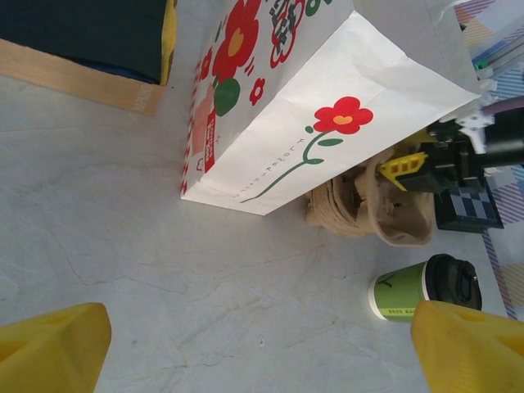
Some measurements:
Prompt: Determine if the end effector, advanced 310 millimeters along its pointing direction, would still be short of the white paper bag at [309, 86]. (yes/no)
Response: no

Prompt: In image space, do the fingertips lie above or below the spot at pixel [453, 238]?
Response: below

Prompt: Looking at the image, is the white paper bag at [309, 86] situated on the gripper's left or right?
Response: right

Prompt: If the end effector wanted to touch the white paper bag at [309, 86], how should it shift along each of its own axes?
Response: 32 millimeters right, then 47 millimeters up, then 142 millimeters forward

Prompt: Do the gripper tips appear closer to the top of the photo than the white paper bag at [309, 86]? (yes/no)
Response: no

